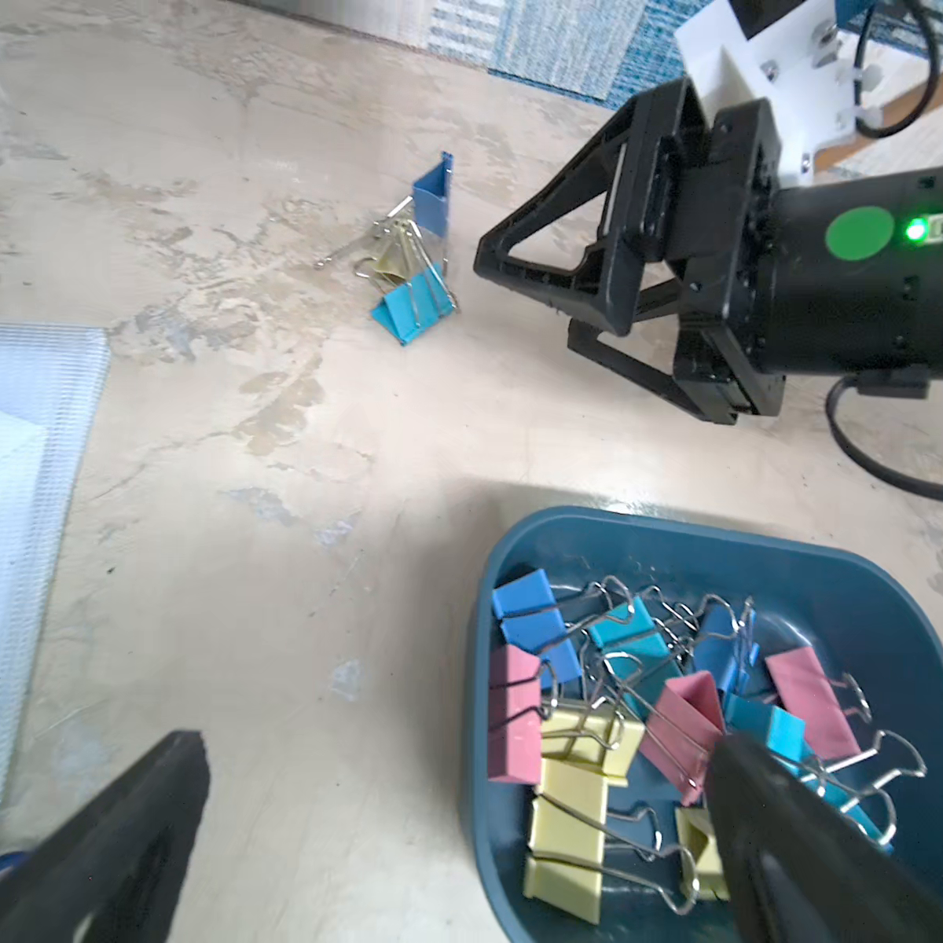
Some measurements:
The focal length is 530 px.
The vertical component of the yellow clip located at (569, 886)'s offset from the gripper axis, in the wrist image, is 154mm down.
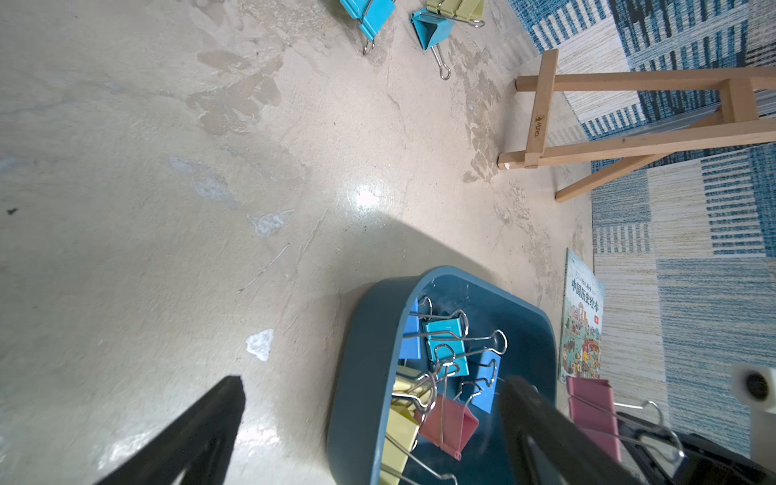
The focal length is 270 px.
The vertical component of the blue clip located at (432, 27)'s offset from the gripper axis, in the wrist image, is 140mm up.
